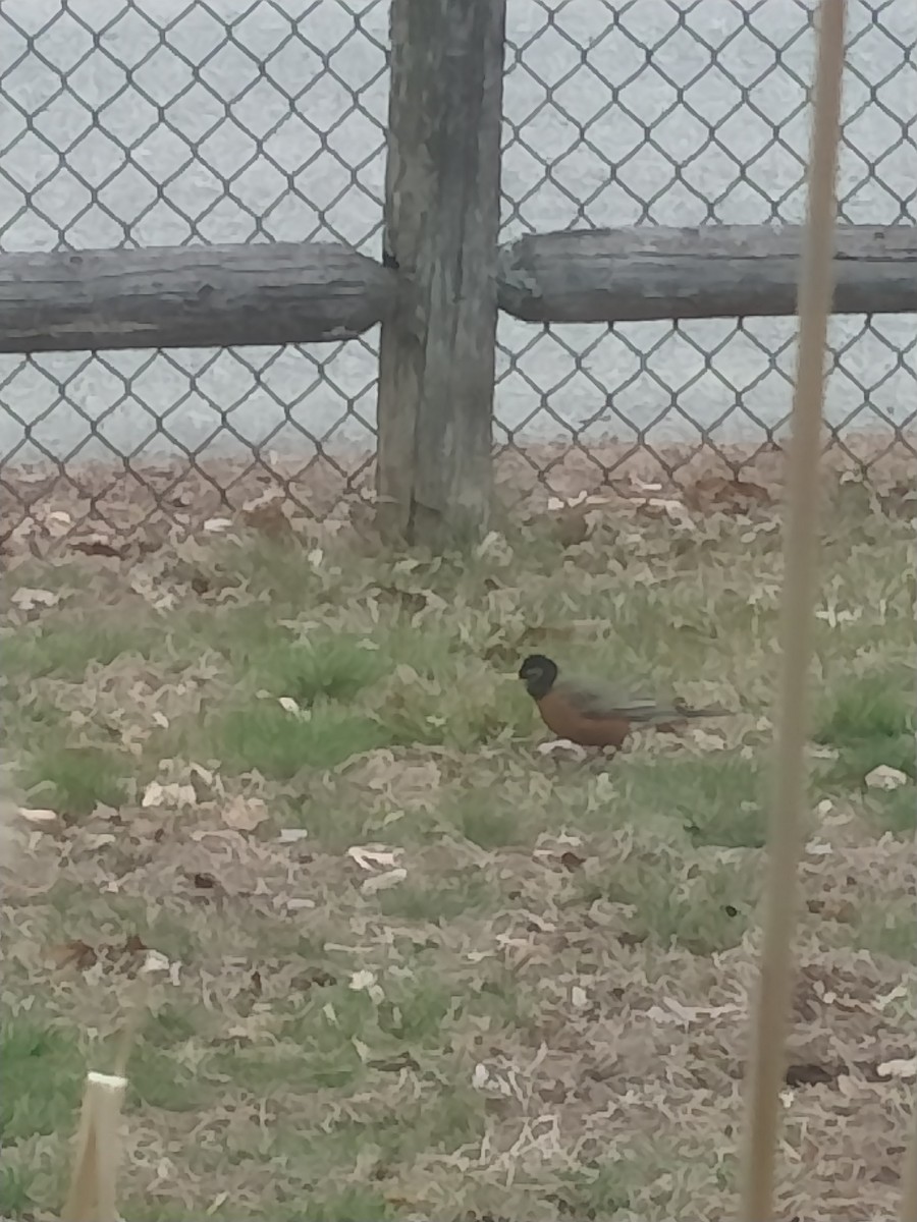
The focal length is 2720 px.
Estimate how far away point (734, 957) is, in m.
2.749
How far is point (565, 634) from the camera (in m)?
3.438
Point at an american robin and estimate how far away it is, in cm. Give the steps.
Pixel: (597, 708)
Edge pixels: (526, 688), (723, 715)
Apparent size = sqrt((723 - 526)^2 + (715 - 688)^2) = 199 px
Physical size ≈ 23.0 cm
Depth = focal length * physical size / apparent size = 2720 * 23.0 / 199 = 314.4 cm
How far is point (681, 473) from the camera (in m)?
4.040
